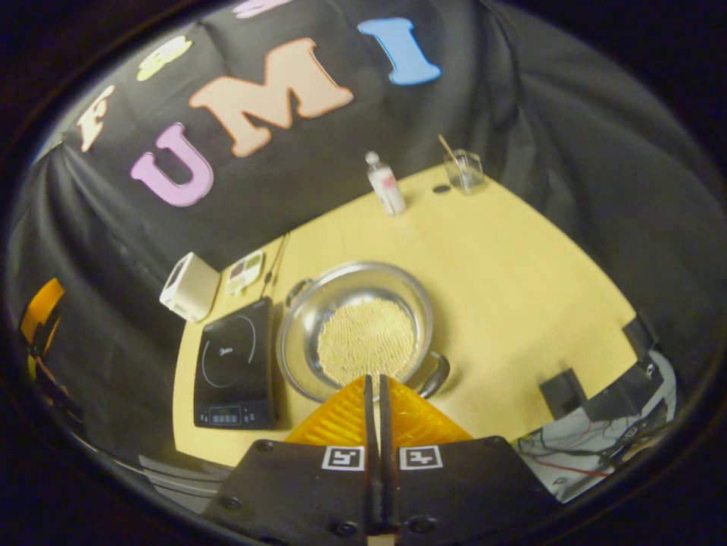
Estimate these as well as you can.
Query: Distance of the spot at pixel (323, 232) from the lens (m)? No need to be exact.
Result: about 0.72 m
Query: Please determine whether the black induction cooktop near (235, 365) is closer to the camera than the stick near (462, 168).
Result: yep
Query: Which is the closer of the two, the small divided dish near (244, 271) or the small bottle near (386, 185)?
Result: the small bottle
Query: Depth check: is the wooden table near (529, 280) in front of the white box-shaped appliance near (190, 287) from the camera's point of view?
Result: yep
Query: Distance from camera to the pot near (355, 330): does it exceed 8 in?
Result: yep
